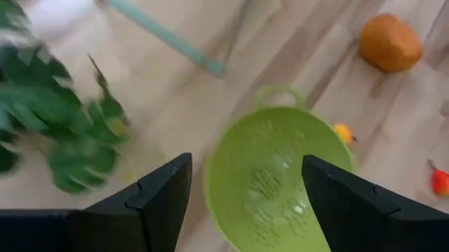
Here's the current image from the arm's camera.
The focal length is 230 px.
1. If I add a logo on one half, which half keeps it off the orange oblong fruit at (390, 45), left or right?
left
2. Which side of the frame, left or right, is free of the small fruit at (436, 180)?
left
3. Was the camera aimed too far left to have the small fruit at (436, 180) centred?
yes
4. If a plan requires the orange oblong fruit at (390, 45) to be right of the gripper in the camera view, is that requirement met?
yes
